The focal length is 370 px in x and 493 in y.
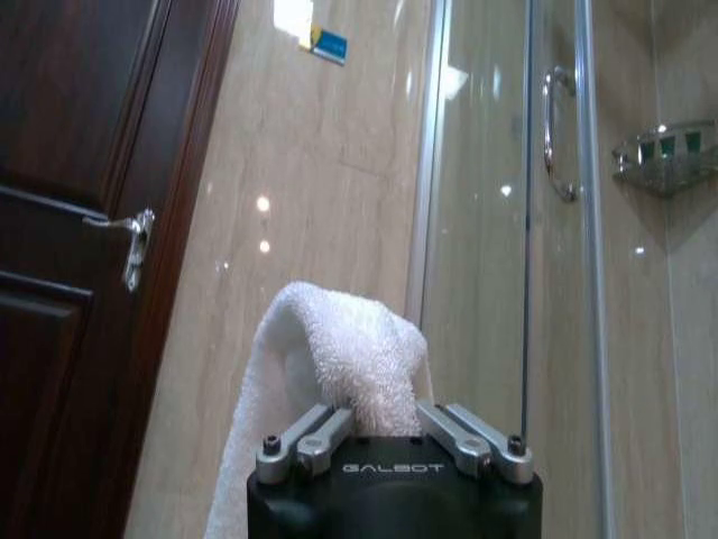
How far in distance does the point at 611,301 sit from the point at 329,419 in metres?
1.140

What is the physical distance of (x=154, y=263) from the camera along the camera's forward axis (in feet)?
2.436

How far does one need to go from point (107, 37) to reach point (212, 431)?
0.779m

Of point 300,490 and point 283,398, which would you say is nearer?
point 300,490

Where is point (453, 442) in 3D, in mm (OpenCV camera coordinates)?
(34, 48, 140)

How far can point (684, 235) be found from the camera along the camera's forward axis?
111.7 cm

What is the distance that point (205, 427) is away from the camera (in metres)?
0.726

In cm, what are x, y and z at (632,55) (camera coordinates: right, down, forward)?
(95.2, -58.8, 130.0)

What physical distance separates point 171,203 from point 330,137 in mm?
384

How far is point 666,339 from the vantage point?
1095mm

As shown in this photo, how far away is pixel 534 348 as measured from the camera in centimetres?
48.6

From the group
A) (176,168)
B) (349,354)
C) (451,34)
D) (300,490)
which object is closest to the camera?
(300,490)

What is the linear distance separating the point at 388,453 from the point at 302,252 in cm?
72.2

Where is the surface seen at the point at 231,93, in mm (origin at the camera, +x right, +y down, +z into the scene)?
(-316, -324, 864)

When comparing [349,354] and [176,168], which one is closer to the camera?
[349,354]

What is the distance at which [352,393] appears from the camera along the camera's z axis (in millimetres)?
174

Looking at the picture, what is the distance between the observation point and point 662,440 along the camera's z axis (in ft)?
3.336

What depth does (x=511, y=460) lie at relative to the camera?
0.415 feet

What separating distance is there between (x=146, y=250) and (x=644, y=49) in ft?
5.544

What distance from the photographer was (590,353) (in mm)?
426

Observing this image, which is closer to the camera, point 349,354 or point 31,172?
point 349,354

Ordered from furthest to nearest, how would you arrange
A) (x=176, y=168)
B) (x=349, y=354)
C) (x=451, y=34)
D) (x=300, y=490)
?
(x=451, y=34) > (x=176, y=168) > (x=349, y=354) > (x=300, y=490)

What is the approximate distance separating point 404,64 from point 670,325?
99.2 cm
